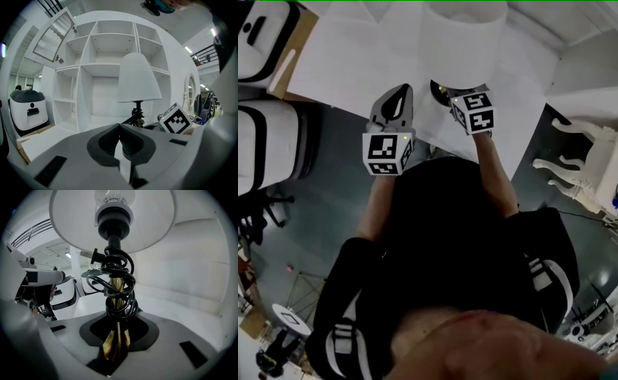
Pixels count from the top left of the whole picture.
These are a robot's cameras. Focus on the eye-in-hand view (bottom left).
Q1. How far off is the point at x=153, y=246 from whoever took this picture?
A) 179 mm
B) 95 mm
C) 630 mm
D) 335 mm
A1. D

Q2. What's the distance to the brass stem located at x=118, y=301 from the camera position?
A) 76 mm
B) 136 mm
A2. A

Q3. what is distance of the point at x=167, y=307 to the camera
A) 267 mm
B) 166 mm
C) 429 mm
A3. A

